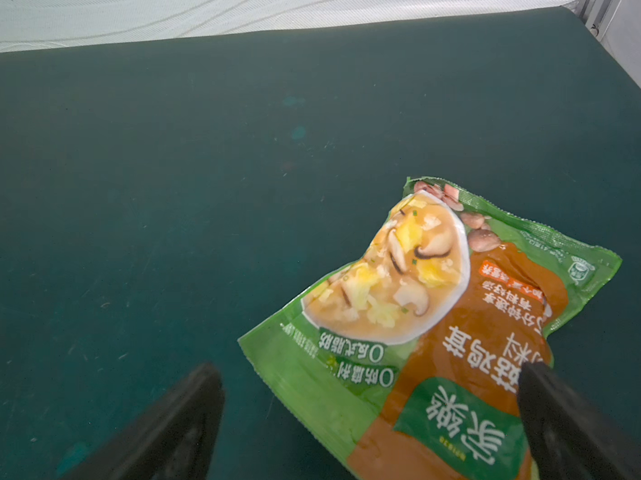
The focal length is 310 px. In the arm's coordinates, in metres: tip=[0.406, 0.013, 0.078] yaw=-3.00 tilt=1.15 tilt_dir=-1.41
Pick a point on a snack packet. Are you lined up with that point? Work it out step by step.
Snack packet: at (393, 354)
Spot straight below the gripper: (373, 405)
Gap right in the image: about 0.009 m
Gap up in the image: about 0.019 m
Image right, in the arm's axes = (cos(yaw), sin(yaw)) = (cos(-3.00), sin(-3.00)) = (-0.990, -0.141)
Image up, in the arm's axes = (-sin(yaw), cos(yaw)) = (0.141, -0.990)
Move = gap right * image right + gap up * image up = 0.009 * (-0.990, -0.141) + 0.019 * (0.141, -0.990) = (-0.006, -0.020) m
Target = tip + move = (0.406, 0.013) + (-0.006, -0.020) = (0.400, -0.007) m
Length of the move = sqrt((-0.006)^2 + (-0.020)^2) = 0.021 m
Lined up (within 0.02 m)? 0.021 >= 0.02, so no
